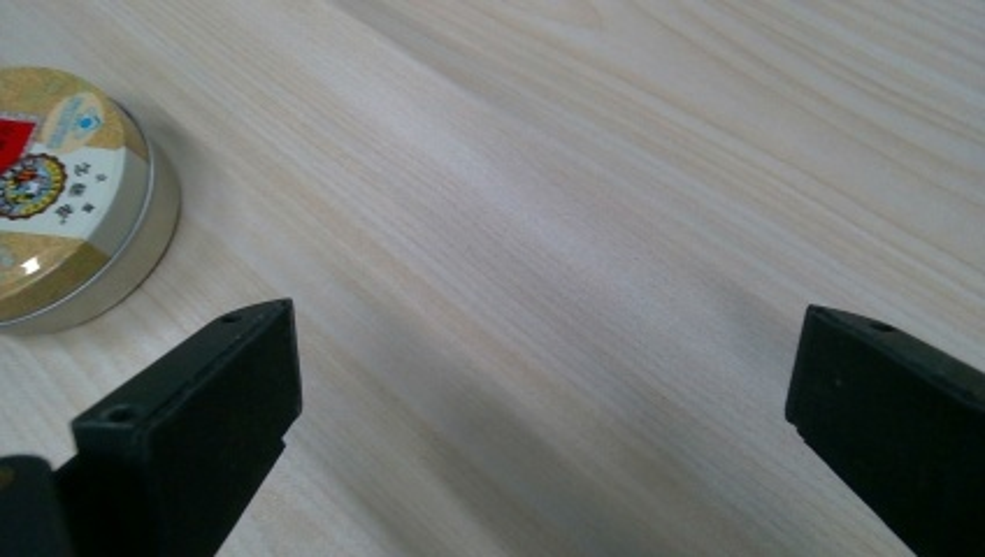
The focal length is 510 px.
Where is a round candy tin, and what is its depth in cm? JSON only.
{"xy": [91, 196], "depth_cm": 12.2}
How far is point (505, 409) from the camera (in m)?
0.127
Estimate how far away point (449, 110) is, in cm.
15.7
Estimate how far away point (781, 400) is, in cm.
12.6
